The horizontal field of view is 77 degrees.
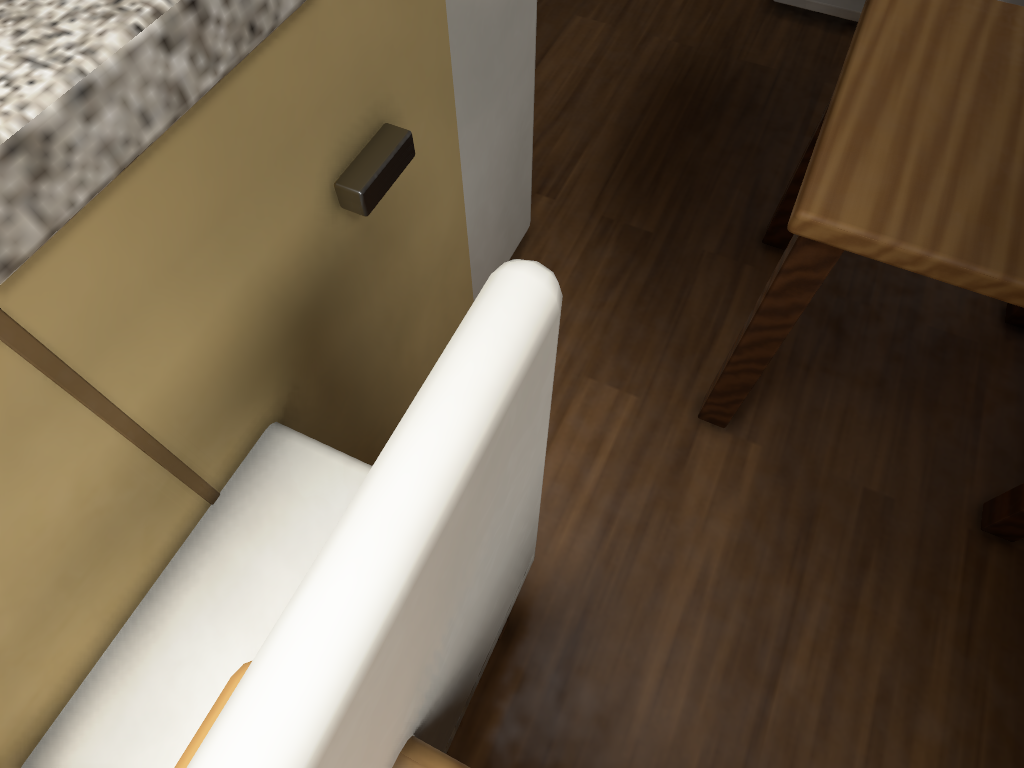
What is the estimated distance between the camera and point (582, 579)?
1162 millimetres

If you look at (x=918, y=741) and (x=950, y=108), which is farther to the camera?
(x=918, y=741)

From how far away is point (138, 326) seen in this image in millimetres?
555

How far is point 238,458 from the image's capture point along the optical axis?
0.772m

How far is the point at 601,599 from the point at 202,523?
693 mm

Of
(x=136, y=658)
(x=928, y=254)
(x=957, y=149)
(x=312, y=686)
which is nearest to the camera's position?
(x=312, y=686)

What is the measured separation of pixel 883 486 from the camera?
1.246 m

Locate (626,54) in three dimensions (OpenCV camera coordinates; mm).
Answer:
(341, -983, 1909)

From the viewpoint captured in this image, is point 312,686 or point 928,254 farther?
point 928,254

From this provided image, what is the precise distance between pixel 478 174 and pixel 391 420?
47.1 cm

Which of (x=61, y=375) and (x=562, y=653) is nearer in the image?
(x=61, y=375)

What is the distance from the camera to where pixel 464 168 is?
1063mm

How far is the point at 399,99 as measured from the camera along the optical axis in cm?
80.1

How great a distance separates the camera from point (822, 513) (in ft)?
4.005

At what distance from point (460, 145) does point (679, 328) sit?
0.666 m

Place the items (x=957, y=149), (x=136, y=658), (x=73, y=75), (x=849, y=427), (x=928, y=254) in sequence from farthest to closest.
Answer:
(x=849, y=427), (x=957, y=149), (x=928, y=254), (x=136, y=658), (x=73, y=75)

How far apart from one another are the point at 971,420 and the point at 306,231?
1.339 meters

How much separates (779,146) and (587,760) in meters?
1.537

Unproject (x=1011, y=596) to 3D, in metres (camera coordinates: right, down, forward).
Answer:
(0.893, 0.380, 1.145)

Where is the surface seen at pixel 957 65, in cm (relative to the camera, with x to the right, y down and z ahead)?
(65.8, -47.0, 94.5)

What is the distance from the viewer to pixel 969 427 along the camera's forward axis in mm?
1307

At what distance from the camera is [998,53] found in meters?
0.959

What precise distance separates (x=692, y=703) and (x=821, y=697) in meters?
0.216
